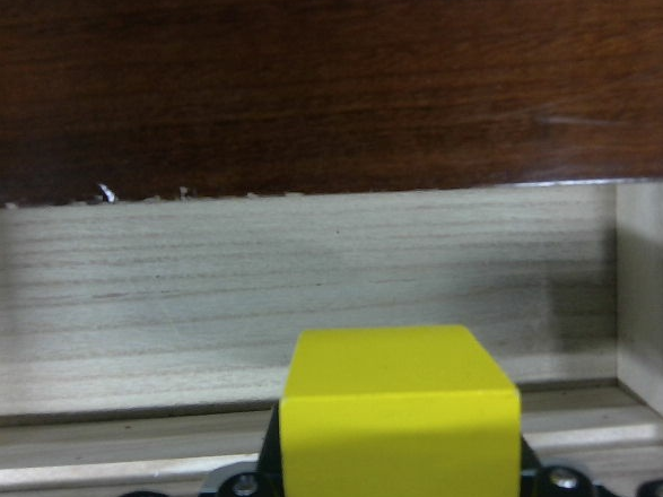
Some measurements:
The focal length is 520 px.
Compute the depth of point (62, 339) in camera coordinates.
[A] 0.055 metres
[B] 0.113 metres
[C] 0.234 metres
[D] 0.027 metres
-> C
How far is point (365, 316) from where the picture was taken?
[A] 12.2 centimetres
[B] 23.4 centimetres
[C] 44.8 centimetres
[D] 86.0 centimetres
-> B
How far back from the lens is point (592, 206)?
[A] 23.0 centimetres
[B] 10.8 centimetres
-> A
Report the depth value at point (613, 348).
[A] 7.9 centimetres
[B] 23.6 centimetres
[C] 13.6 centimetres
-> B
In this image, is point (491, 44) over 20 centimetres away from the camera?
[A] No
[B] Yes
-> A
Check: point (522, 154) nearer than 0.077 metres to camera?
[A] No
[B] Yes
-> A
